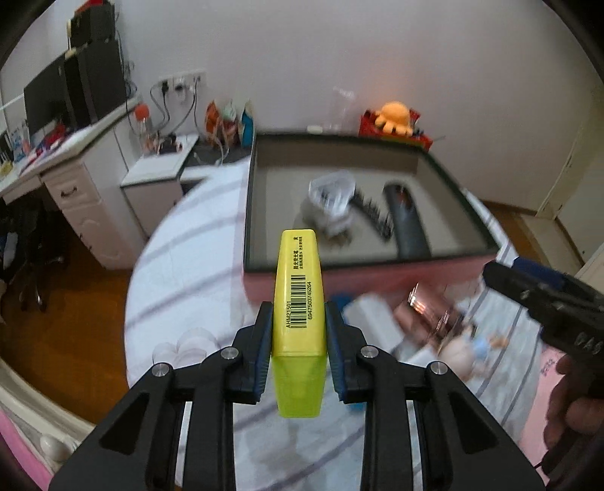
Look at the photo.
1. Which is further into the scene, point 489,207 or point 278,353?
point 489,207
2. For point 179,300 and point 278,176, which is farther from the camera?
point 278,176
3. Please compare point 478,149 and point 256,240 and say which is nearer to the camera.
point 256,240
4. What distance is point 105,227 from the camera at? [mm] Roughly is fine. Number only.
759
